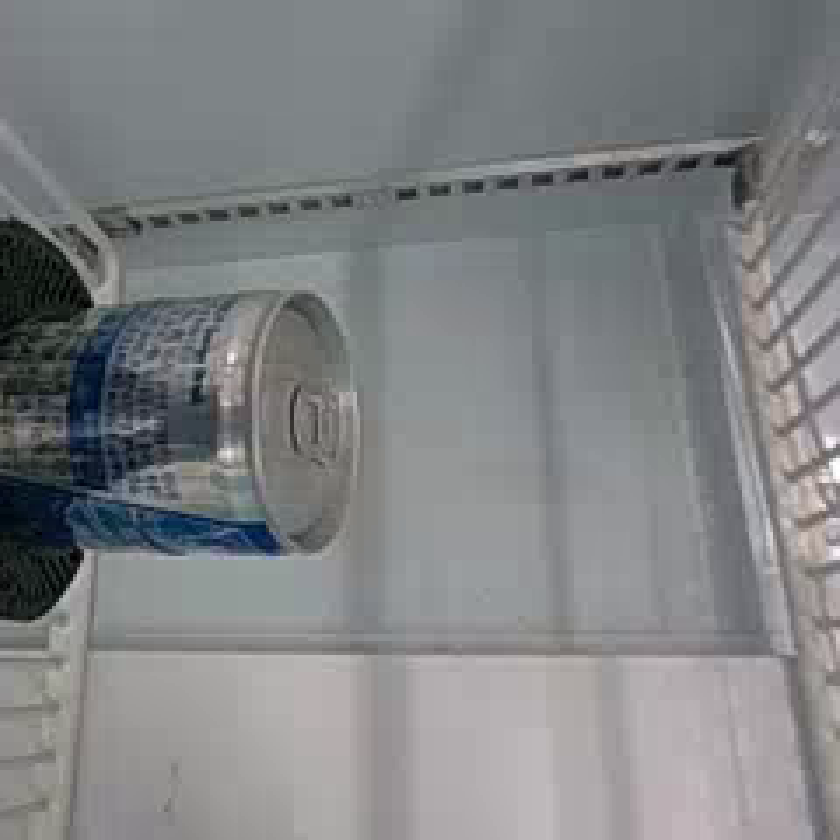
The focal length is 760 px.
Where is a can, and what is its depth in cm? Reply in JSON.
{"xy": [145, 428], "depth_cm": 13.9}
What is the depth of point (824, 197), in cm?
23.7
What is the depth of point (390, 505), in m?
0.321
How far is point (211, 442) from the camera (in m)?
0.135
